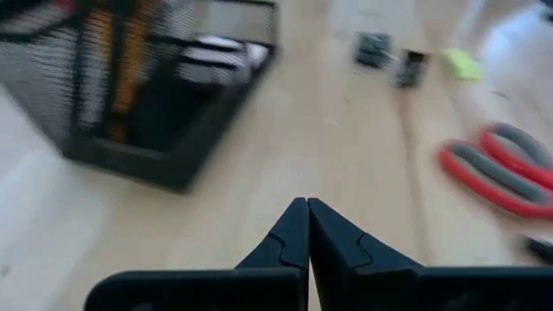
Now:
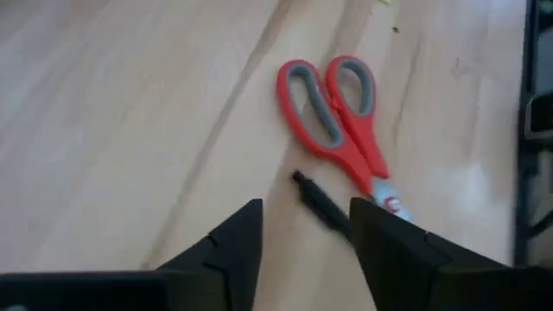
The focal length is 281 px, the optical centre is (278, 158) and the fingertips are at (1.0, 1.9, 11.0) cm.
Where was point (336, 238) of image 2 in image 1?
out of view
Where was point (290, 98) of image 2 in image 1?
[470, 173]
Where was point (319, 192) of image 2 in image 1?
out of view
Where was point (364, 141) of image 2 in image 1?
out of view
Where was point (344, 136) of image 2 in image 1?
[544, 190]
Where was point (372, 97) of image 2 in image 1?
[542, 149]
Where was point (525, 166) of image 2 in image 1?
out of view
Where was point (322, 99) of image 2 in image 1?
[498, 166]
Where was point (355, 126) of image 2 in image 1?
[547, 178]
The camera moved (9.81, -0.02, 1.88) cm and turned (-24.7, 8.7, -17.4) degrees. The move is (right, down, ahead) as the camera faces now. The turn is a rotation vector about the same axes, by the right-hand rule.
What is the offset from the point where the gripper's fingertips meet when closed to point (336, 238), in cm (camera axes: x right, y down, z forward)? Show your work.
Same point in image 1: out of view, so can't triangulate
Depth by eye ≈ 17.7 cm
Right of the camera = (x - centre x) × depth / focal length = (336 - 278) × 17.7 / 281 = 3.7 cm
Down from the camera = (y - centre y) × depth / focal length = (238 - 158) × 17.7 / 281 = 5.0 cm
Offset = (right, down, depth) - fingertips = (3.7, 5.0, 17.7) - (1.0, 1.9, 11.0) = (2.7, 3.1, 6.7) cm
If I closed now, would that point be between the fingertips? no
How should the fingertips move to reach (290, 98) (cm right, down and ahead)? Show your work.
Same point in image 1: (470, 173)
Lens distortion: small
Corrected for the turn = (470, 173) rotated by (24.7, -8.7, 17.4) degrees = (423, 102)
Shift in x = 423 - 290 = 133 px
Pixels from centre = 423 - 278 = 145 px
Depth = (focal length × move right - pixels from centre × move ahead) / shift = (281 × 9.81 - 145 × 1.88) / 133 = (2756.61 - 272.6) / 133 = 2484.01 / 133 = 18.7 cm
Right of the camera = (x - centre x) × depth / focal length = (290 - 278) × 18.7 / 281 = 0.8 cm
Down from the camera = (y - centre y) × depth / focal length = (98 - 158) × 18.7 / 281 = -4.0 cm
Offset = (right, down, depth) - fingertips = (0.8, -4.0, 18.7) - (1.0, 1.9, 11.0) = (-0.2, -5.9, 7.7) cm
If I closed now, would that point be between the fingertips? no
